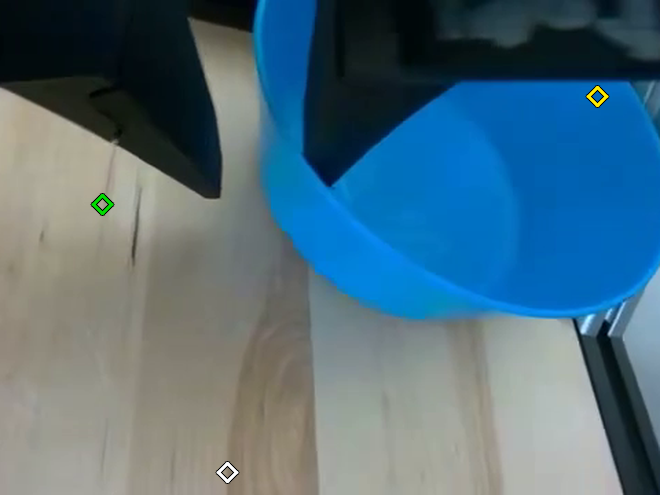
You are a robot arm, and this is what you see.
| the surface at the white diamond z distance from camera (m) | 0.102 |
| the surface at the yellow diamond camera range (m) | 0.146 |
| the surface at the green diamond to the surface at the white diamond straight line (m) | 0.076 |
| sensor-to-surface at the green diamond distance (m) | 0.116 |
